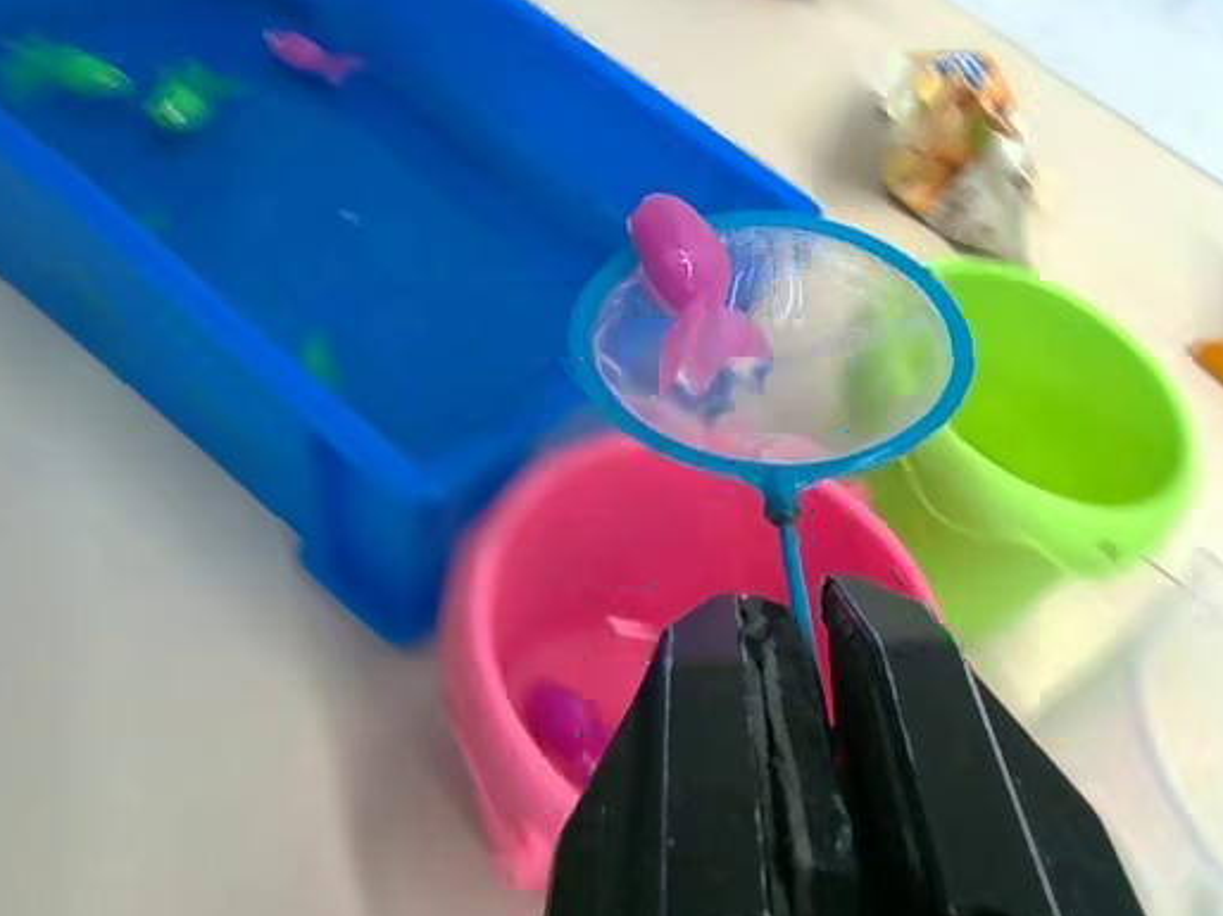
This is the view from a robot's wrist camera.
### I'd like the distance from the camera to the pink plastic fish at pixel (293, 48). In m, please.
Depth: 0.38 meters.

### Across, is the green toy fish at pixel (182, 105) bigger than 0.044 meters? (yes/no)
no

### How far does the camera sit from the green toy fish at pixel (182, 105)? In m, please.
About 0.34 meters from the camera.

